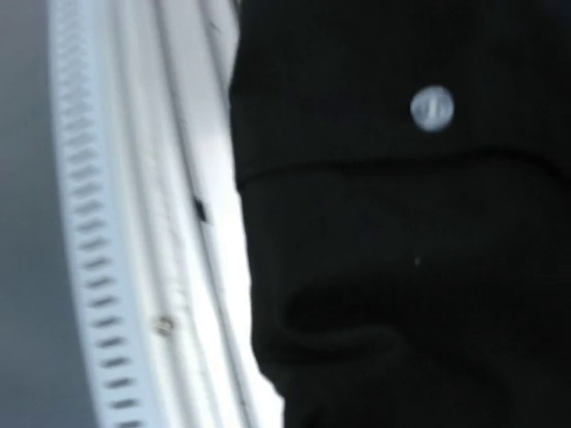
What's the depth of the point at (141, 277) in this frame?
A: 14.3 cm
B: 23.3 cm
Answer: B
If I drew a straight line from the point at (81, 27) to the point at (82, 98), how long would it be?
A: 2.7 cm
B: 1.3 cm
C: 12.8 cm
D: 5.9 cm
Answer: D
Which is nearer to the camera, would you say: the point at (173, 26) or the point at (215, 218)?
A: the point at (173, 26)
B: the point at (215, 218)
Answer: B
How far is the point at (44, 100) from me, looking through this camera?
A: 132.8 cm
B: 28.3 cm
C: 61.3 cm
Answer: B
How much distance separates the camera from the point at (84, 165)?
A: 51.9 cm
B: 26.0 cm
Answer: B
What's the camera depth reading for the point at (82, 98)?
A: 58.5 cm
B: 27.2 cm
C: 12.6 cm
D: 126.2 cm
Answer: B
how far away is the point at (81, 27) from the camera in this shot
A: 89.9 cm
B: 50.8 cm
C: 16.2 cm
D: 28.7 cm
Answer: D
